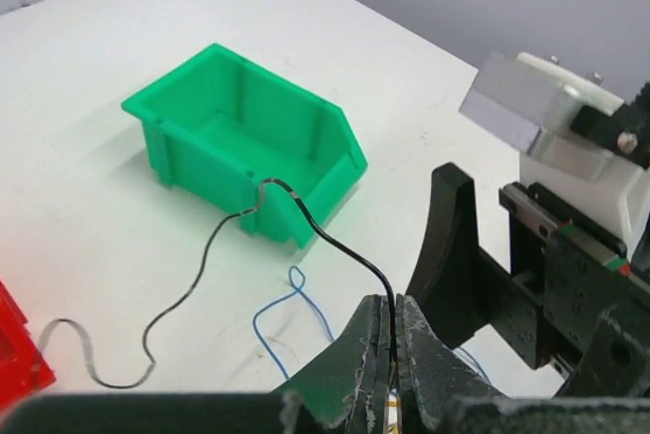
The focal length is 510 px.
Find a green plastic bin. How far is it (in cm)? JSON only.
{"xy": [239, 128], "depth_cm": 51.9}
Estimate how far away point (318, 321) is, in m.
0.42
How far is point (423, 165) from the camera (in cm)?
56.3
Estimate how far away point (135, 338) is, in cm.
37.4
